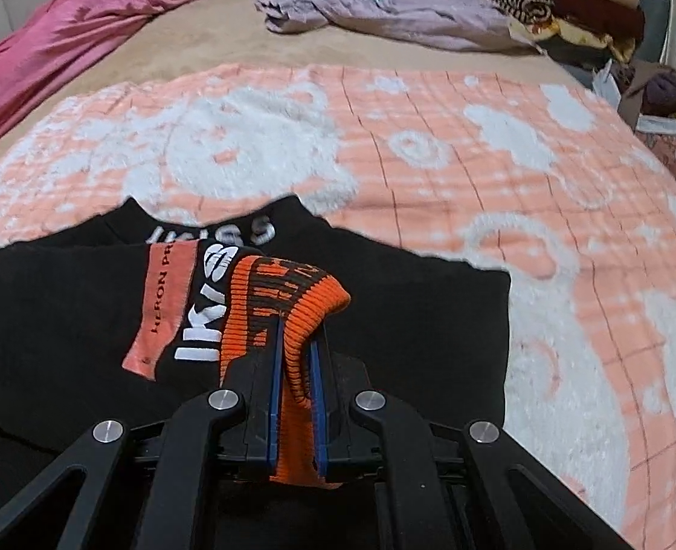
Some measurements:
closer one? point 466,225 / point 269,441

point 269,441

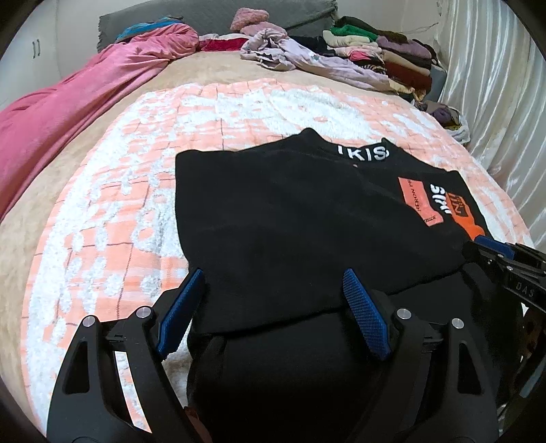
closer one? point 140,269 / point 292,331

point 292,331

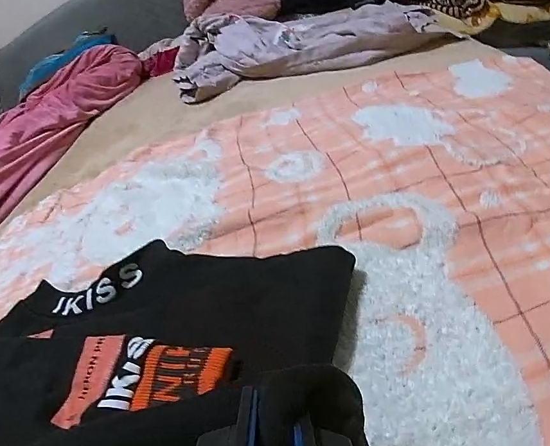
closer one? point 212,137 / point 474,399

point 474,399

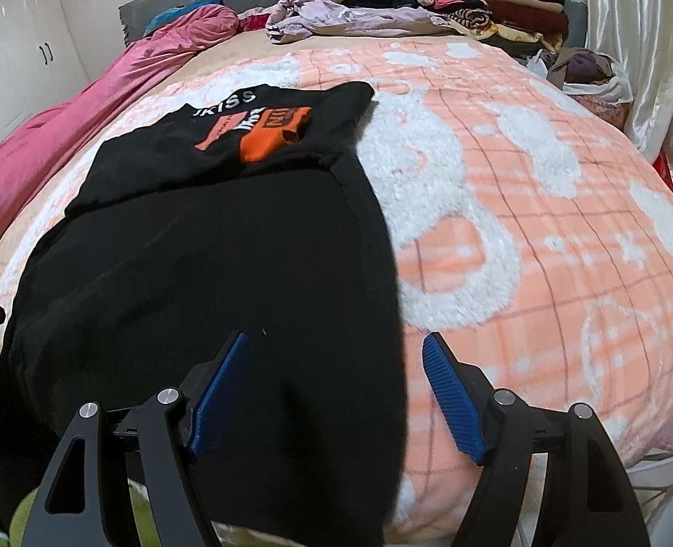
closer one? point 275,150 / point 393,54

point 275,150

